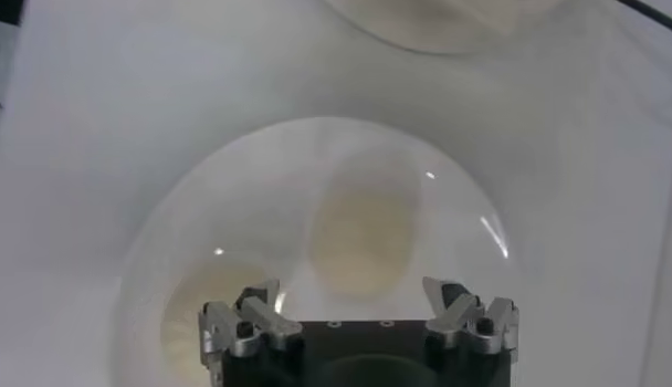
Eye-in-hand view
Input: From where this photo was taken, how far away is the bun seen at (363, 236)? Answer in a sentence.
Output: The camera sees the bun seen at (363, 236) at a depth of 29.0 centimetres.
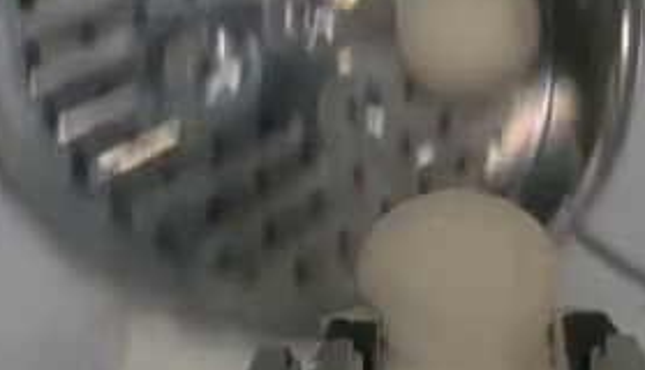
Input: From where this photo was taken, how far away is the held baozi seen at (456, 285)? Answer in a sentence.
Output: The camera sees the held baozi seen at (456, 285) at a depth of 21.8 centimetres.
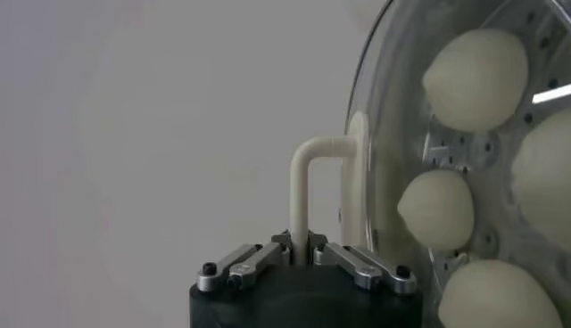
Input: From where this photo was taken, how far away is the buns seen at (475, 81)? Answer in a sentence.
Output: The camera sees the buns seen at (475, 81) at a depth of 20.3 centimetres.
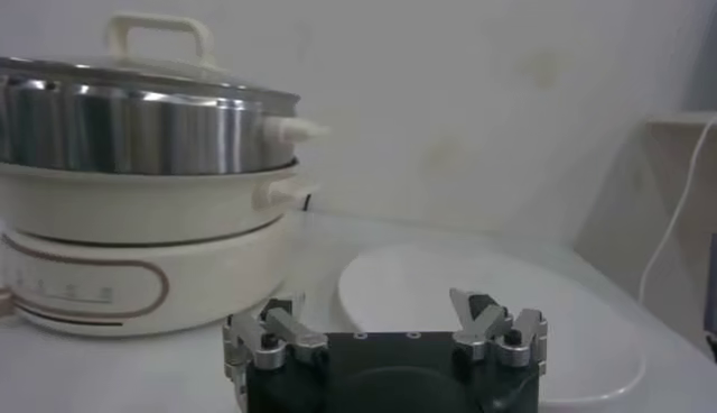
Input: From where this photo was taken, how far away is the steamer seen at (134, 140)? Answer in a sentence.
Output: The camera sees the steamer seen at (134, 140) at a depth of 27.0 centimetres.
